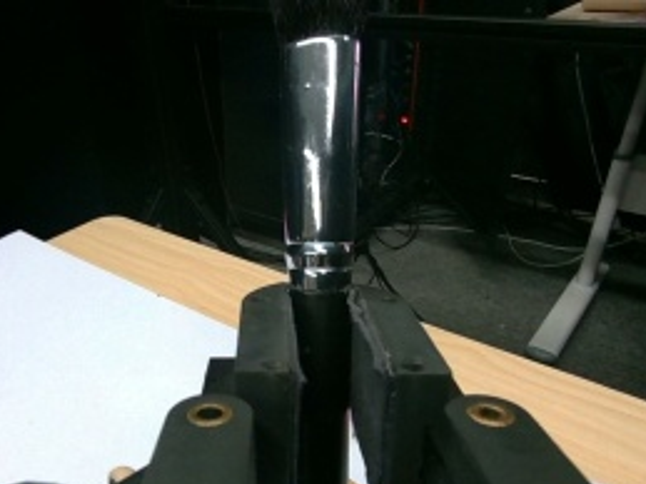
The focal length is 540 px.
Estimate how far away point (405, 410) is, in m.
0.072
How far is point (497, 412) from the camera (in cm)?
6.8
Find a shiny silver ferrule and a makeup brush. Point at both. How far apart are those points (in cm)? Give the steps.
Shiny silver ferrule: at (320, 78), depth ≈ 8.2 cm
Makeup brush: at (320, 26), depth ≈ 8.2 cm
Difference across the image ≈ 0.8 cm
Depth difference = 8.2 - 8.2 = 0.0 cm
Straight-line distance = sqrt(difference across the image^2 + depth difference^2) = sqrt(0.8^2 + 0.0^2) = 0.8 cm
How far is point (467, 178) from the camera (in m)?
1.898
